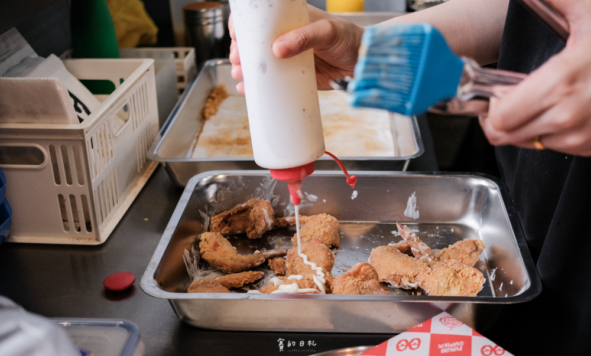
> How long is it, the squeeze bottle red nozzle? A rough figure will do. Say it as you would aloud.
three inches
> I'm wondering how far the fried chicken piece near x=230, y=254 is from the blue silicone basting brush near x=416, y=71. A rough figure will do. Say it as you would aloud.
twelve inches
